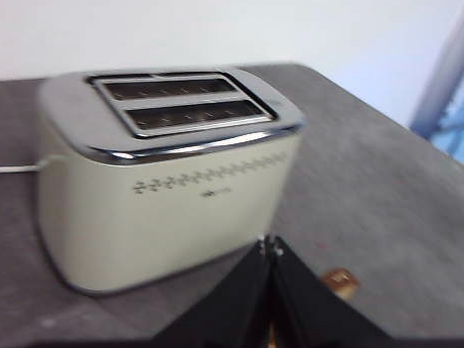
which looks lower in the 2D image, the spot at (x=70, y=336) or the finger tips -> the spot at (x=70, y=336)
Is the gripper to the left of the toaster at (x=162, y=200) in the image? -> no
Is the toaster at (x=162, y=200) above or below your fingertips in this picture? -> above
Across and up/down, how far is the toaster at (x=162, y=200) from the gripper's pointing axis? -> 9.5cm to the left and 10.2cm down
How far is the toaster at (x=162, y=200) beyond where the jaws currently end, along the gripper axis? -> about 25.7cm
